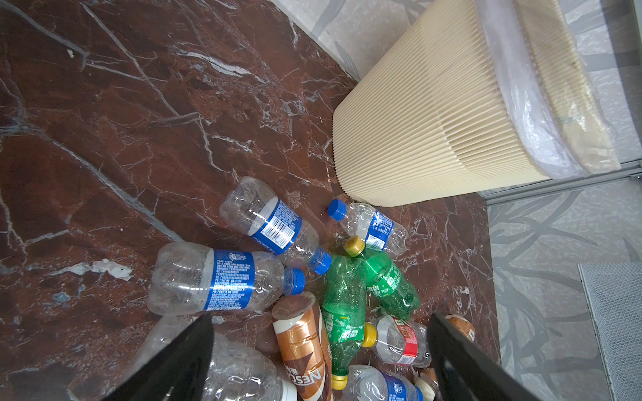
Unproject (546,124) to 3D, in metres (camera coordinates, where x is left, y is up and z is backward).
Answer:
(-0.190, 0.060, -0.188)

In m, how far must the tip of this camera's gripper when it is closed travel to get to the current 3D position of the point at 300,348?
0.190

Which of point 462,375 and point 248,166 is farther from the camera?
point 248,166

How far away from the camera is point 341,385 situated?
0.975ft

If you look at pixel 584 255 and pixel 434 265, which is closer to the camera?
pixel 434 265

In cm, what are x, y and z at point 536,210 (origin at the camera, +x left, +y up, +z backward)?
(-70.8, -3.2, -73.4)

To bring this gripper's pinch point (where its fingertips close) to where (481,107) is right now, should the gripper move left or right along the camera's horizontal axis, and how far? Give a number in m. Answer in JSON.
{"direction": "right", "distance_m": 0.158}

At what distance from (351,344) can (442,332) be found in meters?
0.250

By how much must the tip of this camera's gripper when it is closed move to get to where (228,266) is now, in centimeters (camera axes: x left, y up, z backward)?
(8.9, -1.1, -12.9)

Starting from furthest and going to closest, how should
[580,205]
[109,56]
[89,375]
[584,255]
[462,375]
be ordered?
[580,205] → [584,255] → [109,56] → [89,375] → [462,375]

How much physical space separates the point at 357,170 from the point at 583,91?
0.247 meters

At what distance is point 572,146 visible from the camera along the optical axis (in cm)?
19.2

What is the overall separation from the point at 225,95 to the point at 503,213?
947mm

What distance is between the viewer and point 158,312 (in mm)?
198

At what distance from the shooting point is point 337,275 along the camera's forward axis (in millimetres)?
312

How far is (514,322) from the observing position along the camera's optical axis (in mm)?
675

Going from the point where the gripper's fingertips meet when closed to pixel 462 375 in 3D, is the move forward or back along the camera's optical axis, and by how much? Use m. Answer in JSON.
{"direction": "back", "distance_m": 0.022}

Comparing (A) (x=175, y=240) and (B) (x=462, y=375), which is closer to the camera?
(B) (x=462, y=375)

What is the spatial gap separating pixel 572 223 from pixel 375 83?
2.503ft

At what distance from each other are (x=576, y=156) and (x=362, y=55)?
0.431 meters

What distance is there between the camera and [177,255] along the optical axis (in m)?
0.204

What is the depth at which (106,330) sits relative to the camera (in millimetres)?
207

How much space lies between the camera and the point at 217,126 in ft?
1.012

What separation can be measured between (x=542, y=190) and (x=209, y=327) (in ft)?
3.277

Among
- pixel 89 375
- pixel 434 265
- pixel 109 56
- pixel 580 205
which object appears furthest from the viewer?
pixel 580 205

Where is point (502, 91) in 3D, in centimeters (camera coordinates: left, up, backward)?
(-16.2, 9.0, -19.9)

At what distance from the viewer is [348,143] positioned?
0.386m
